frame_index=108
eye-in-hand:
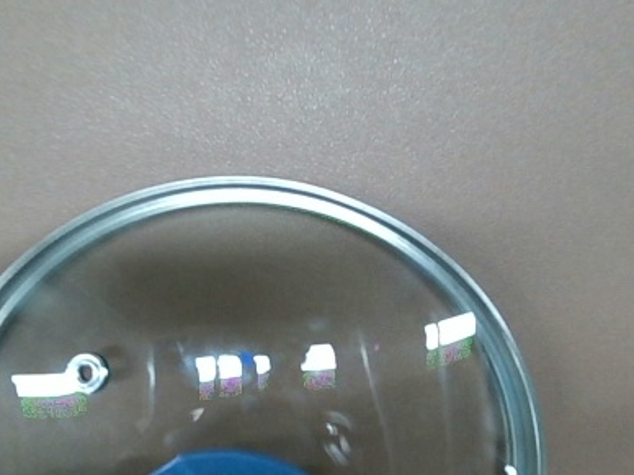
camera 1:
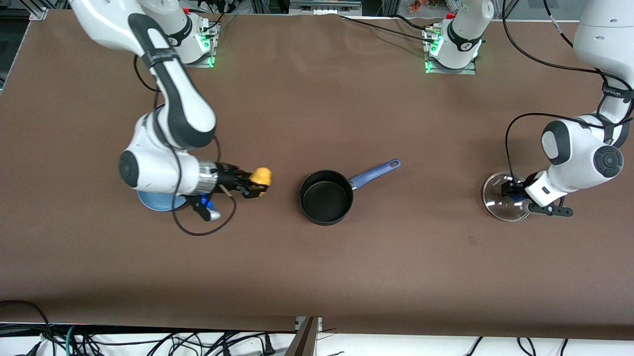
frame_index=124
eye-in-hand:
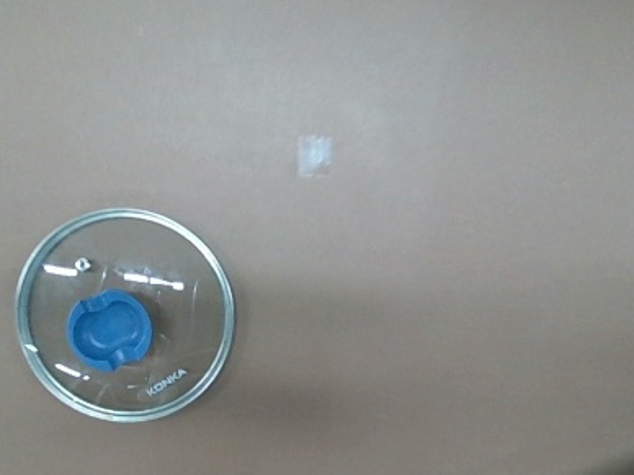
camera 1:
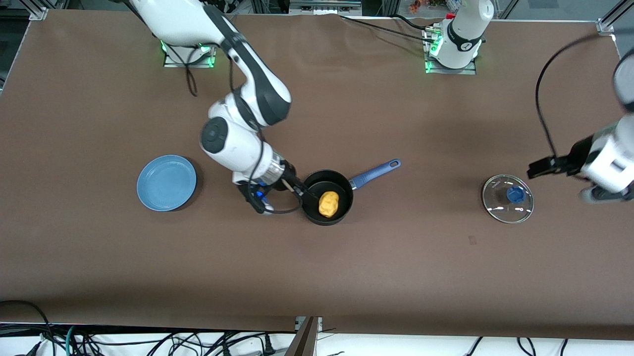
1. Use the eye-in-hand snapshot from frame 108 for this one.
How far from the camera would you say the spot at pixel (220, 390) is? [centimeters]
Its depth is about 17.4 cm.
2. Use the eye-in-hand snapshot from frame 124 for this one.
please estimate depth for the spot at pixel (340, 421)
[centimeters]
51.4 cm.
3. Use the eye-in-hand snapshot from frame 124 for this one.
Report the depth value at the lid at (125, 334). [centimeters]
44.8 cm, roughly.
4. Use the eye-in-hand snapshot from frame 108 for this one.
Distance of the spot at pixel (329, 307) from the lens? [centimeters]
17.4 cm or so.
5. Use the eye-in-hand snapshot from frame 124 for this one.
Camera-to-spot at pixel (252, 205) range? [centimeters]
49.6 cm, roughly.
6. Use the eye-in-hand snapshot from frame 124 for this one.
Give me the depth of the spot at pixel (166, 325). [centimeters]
Maybe 49.2 cm.
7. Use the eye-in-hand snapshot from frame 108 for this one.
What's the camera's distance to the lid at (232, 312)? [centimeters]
Close to 17.2 cm.
